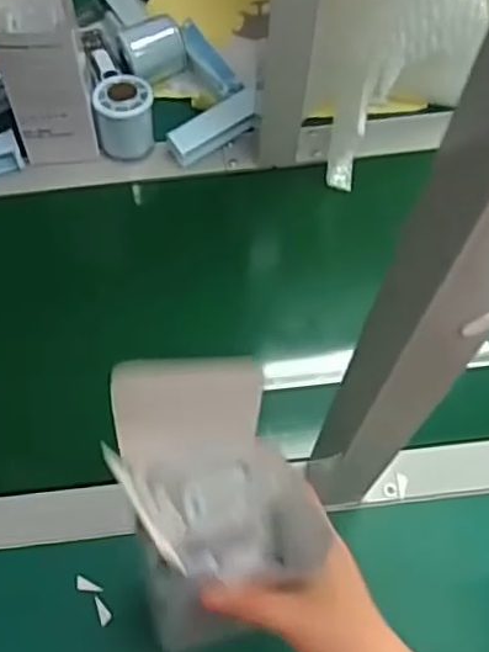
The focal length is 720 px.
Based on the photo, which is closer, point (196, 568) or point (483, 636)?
point (196, 568)

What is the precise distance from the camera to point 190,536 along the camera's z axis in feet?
1.191

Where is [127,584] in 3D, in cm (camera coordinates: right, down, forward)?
(-9.2, 20.3, 54.7)

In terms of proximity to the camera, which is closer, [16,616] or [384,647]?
[384,647]

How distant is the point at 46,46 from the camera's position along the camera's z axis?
59.4 cm

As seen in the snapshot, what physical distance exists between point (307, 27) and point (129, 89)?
0.626 feet

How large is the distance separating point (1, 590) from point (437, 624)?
1.087 feet

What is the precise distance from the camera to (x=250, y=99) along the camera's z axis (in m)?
0.723

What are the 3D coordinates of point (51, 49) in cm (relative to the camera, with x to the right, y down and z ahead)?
(-16.2, -22.8, 59.8)

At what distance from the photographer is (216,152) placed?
0.728 m

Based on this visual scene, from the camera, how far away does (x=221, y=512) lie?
368 mm

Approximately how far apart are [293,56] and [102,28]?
274mm

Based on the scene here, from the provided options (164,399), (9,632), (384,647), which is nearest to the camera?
(164,399)

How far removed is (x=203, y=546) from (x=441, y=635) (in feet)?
0.873

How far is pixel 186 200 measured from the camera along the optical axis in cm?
82.5

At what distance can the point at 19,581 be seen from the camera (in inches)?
20.98

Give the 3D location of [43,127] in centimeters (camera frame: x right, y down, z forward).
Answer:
(-19.1, -18.7, 67.6)

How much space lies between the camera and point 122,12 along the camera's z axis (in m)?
0.770

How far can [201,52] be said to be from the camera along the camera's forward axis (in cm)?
74.6

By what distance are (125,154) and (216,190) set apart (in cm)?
14.0

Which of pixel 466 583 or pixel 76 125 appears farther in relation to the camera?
pixel 76 125

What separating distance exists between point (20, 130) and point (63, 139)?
0.137ft

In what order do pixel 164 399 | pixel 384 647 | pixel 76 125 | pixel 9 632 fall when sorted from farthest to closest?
pixel 76 125 > pixel 9 632 > pixel 384 647 > pixel 164 399
